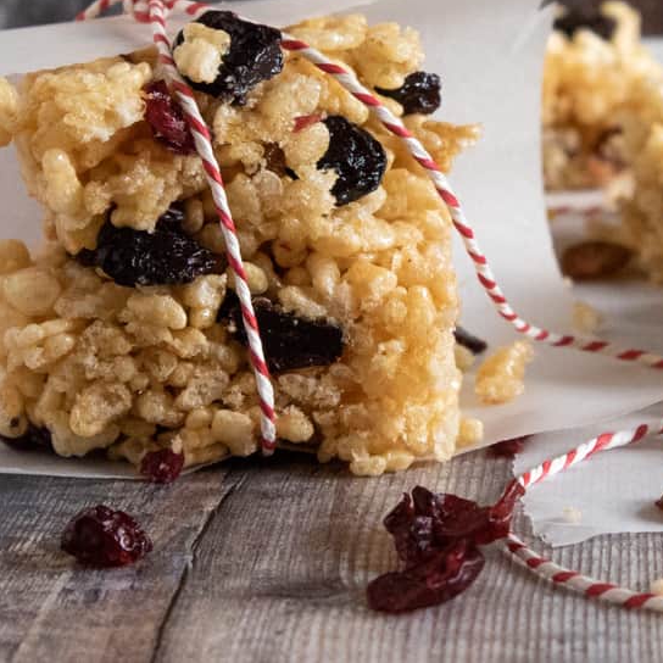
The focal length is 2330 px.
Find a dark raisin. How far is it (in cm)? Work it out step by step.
Location: (152, 256)
Opposite edges: (81, 258), (227, 260)
Apparent span = sqrt((227 - 81)^2 + (260 - 258)^2) = 146 px
Physical span ≈ 2.0 cm
Distance = focal length * physical span / apparent span = 2330 * 2.0 / 146 = 31.9 cm
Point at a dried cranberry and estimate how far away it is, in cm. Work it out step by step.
Location: (428, 579)
Opposite edges: (366, 605), (483, 556)
Apparent span = sqrt((483 - 366)^2 + (605 - 556)^2) = 127 px
Physical span ≈ 1.6 cm
Distance = focal length * physical span / apparent span = 2330 * 1.6 / 127 = 29.4 cm
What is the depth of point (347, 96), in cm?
33.1
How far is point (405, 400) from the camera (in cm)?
32.7
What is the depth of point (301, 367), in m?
0.326
